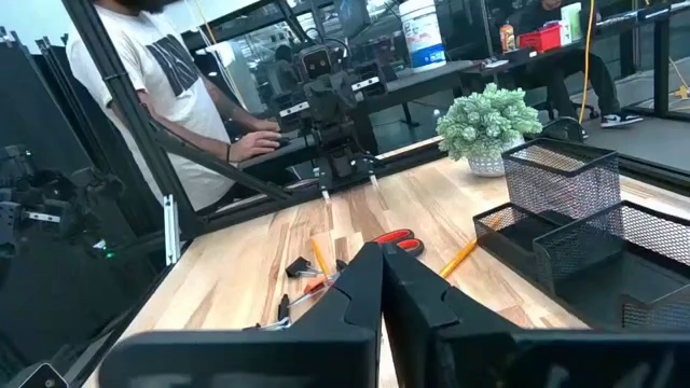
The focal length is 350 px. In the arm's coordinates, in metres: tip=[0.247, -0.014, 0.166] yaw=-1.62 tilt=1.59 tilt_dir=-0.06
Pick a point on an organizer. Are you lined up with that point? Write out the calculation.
Organizer: pixel (611, 259)
Going straight down, the gripper lands: below the image
Offset right in the image ~ 0.188 m
Offset up in the image ~ 0.191 m
Image right, in the arm's axes = (cos(yaw), sin(yaw)) = (cos(-1.62), sin(-1.62)) = (-0.049, -0.999)
Image up, in the arm's axes = (-sin(yaw), cos(yaw)) = (0.999, -0.049)
Move = offset right * image right + offset up * image up = 0.188 * (-0.049, -0.999) + 0.191 * (0.999, -0.049) = (0.182, -0.197) m
Target = tip + move = (0.247, -0.014) + (0.182, -0.197) = (0.429, -0.211) m
Distance to move = sqrt(0.182**2 + (-0.197)**2) = 0.268 m
Lined up (within 0.02 m)? 0.268 >= 0.02, so no
